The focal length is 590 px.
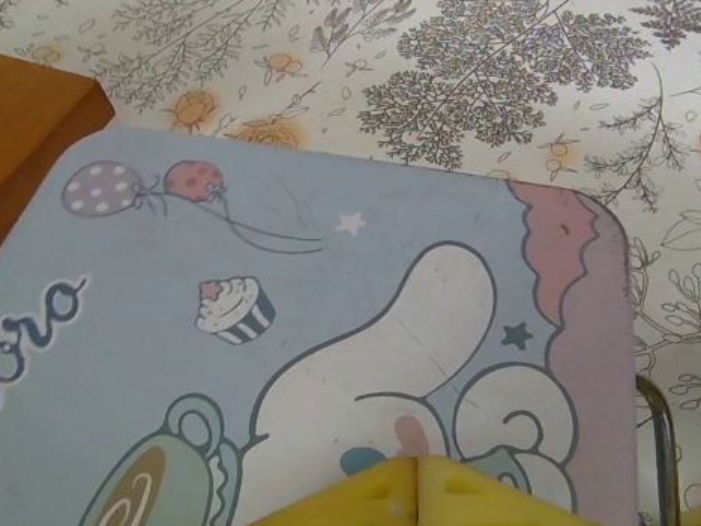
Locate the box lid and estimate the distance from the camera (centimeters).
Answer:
[342,320], 11.2 centimeters

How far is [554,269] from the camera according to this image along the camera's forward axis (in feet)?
0.375

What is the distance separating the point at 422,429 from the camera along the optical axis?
9.9cm

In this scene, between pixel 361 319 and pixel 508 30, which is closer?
pixel 361 319

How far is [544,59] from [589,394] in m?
0.204

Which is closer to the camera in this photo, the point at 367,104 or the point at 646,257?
the point at 646,257

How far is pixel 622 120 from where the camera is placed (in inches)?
9.34

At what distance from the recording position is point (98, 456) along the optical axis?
0.333ft

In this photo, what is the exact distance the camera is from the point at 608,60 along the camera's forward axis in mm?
258

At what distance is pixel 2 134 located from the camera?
0.230 m

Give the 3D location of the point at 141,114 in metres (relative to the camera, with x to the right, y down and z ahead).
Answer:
(-0.087, -0.062, 0.256)

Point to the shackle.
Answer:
(664,457)

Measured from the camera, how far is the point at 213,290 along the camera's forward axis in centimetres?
11.7

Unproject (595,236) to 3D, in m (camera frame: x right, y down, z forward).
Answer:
(0.051, -0.005, 0.117)

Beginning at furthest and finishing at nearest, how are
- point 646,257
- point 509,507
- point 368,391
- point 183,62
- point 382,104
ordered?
point 183,62 → point 382,104 → point 646,257 → point 368,391 → point 509,507

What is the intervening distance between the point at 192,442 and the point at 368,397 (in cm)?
3.1

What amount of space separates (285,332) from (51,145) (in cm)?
16.7

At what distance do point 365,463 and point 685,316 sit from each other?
0.143 metres

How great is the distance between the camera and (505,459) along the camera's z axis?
0.096 m
